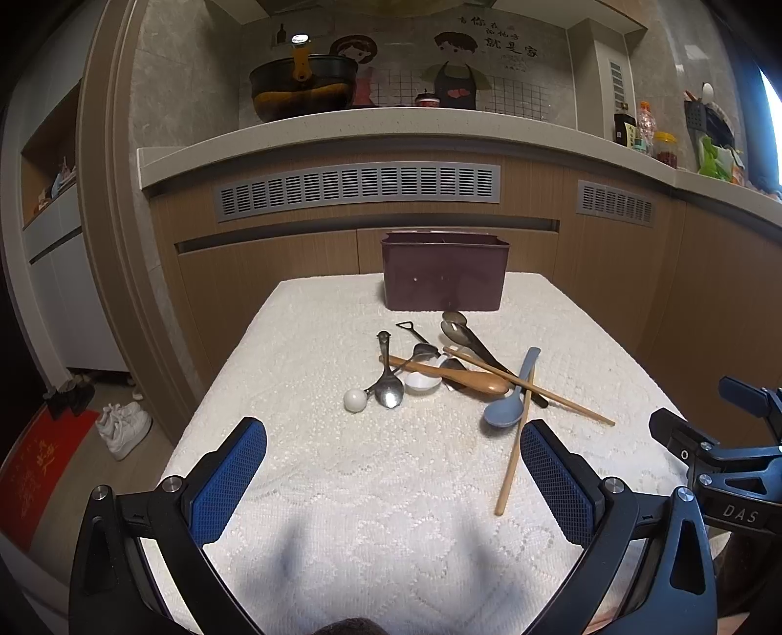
**Question:** With left and right reversed by mistake, which of the small white ball at 355,399 or the blue spoon at 509,406 would be picked as 'the one on the right'?
**Answer:** The small white ball.

**Question:** Suppose the picture is mirrored top-to-bottom. Is the small white ball at 355,399 then to the right or left of the blue spoon at 509,406?
**Answer:** Left.

